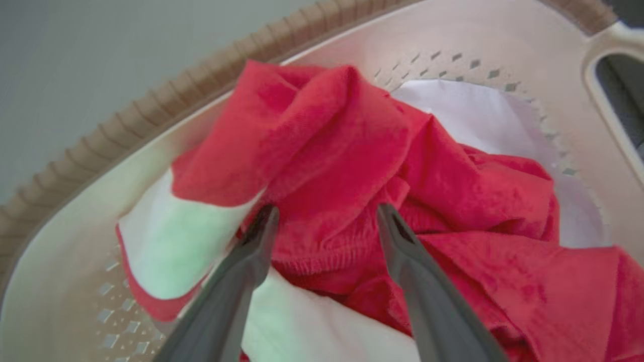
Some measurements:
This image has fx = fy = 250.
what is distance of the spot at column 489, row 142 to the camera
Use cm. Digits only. 16.7
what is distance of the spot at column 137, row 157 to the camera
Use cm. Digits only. 9.8
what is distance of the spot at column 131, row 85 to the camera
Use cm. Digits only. 23.1
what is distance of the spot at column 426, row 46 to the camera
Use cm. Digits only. 14.4
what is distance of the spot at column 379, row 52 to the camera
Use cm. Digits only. 13.3
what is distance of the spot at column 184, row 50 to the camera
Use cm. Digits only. 23.6
